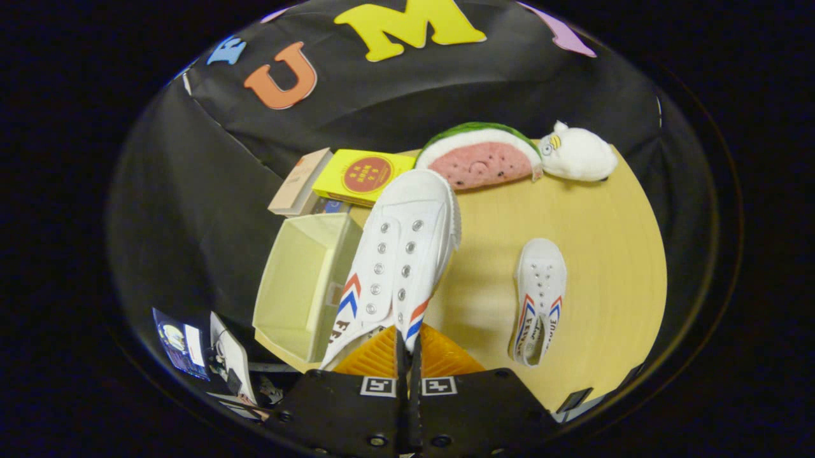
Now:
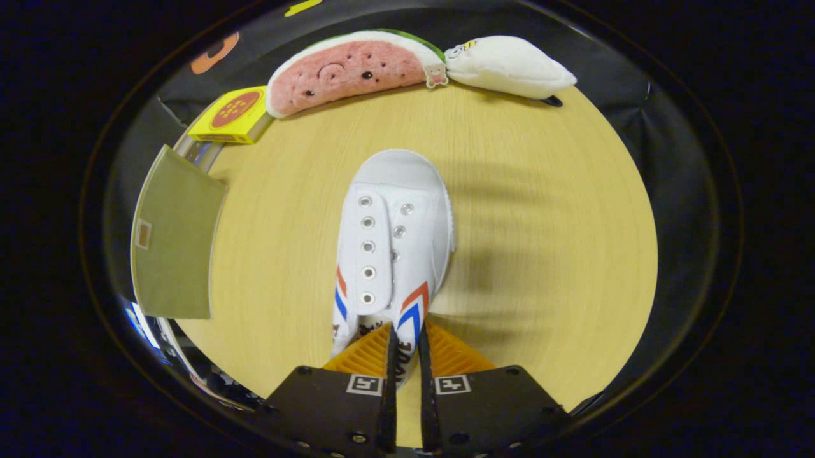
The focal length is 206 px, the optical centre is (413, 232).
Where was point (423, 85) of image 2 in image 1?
[529, 179]
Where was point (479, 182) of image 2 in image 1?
[571, 247]
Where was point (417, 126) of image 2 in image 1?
[536, 213]
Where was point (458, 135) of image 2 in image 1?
[557, 220]
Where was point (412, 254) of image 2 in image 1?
[556, 283]
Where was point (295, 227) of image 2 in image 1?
[482, 276]
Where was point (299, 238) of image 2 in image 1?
[487, 281]
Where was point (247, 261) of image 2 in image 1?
[437, 299]
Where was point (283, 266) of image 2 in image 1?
[477, 298]
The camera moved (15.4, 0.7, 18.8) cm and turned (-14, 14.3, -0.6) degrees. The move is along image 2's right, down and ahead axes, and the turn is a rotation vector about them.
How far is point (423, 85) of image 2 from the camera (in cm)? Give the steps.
Match in image 1: (529, 179)
Lens distortion: too large to triangulate
Depth ~ 25.0 cm
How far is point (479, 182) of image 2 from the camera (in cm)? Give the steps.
Match in image 1: (571, 247)
Lens distortion: too large to triangulate
Depth ~ 17.9 cm
